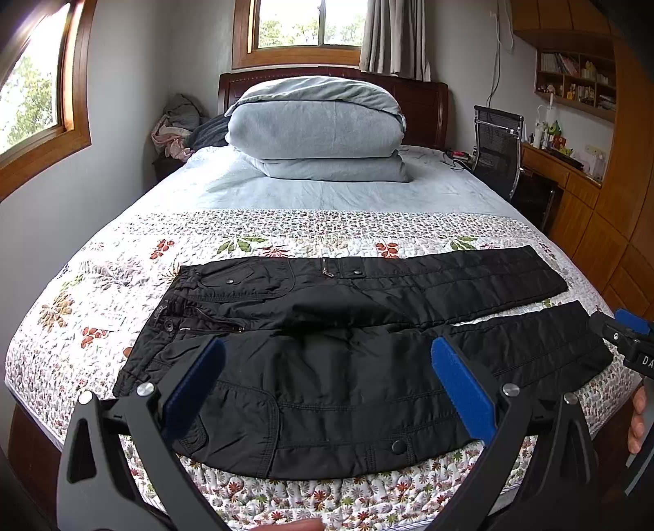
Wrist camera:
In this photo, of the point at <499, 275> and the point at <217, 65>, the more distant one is the point at <217, 65>.
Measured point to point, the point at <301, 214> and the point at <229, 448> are 68.2 cm apart.
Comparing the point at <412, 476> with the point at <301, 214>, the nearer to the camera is the point at <412, 476>.
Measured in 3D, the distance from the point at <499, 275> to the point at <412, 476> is 49.2 cm.
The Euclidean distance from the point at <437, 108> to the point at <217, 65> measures 188.0 cm.
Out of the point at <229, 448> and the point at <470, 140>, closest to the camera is the point at <229, 448>.
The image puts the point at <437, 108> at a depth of 163.8 cm.
